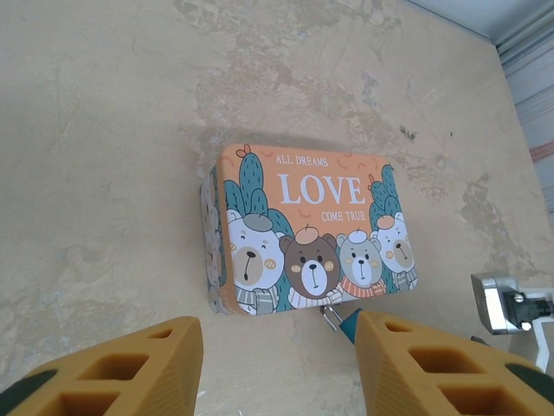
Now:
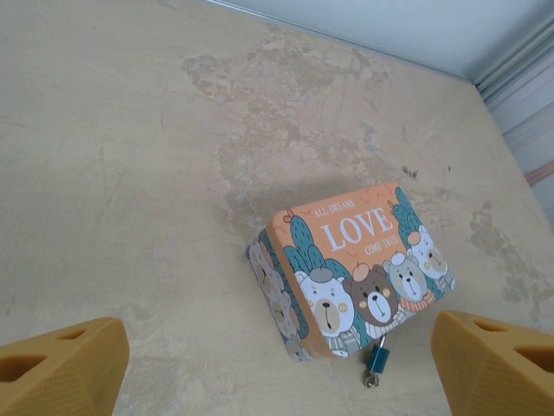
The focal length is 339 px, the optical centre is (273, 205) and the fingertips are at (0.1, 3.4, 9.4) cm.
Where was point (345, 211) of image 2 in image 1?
[314, 168]
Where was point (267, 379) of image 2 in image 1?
[223, 334]
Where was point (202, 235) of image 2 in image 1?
[167, 177]
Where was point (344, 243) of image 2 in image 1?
[300, 199]
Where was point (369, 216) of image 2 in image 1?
[340, 182]
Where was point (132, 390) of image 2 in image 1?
[73, 334]
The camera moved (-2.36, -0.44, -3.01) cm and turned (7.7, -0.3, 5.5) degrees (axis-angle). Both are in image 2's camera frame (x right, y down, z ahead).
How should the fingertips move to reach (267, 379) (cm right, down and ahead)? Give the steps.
In image 1: (223, 334)
Lens distortion: small
With the camera's turn undone = (223, 334) rotated by (-7.7, 0.3, -5.5) degrees = (237, 394)
Shift in x = 237 − 267 = -30 px
Pixels from centre = 237 − 273 = -36 px
Depth = (focal length × move right − pixels from centre × move ahead) / shift = (339 × (-2.36) − (-36) × (-3.01)) / (-30) = (-800.04 − 108.36) / (-30) = -908.4 / (-30) = 30.3 cm
Right of the camera = (x − centre x) × depth / focal length = (267 − 273) × 30.3 / 339 = -0.5 cm
Down from the camera = (y − centre y) × depth / focal length = (379 − 205) × 30.3 / 339 = 15.6 cm
Offset = (right, down, depth) − fingertips = (-0.5, 15.6, 30.3) − (0.1, 3.4, 9.4) = (-0.6, 12.2, 20.9) cm
Would the fingertips close on that exact spot? no
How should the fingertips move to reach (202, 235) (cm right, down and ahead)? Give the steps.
In image 1: (167, 177)
Lens distortion: small
With the camera's turn undone = (167, 177) rotated by (-7.7, 0.3, -5.5) degrees = (169, 233)
Shift in x = 169 − 202 = -33 px
Pixels from centre = 169 − 273 = -104 px
Depth = (focal length × move right − pixels from centre × move ahead) / shift = (339 × (-2.36) − (-104) × (-3.01)) / (-33) = (-800.04 − 313.04) / (-33) = -1113.08 / (-33) = 33.7 cm
Right of the camera = (x − centre x) × depth / focal length = (202 − 273) × 33.7 / 339 = -7.1 cm
Down from the camera = (y − centre y) × depth / focal length = (235 − 205) × 33.7 / 339 = 3.0 cm
Offset = (right, down, depth) − fingertips = (-7.1, 3.0, 33.7) − (0.1, 3.4, 9.4) = (-7.2, -0.4, 24.3) cm
Would the fingertips close on that exact spot? no
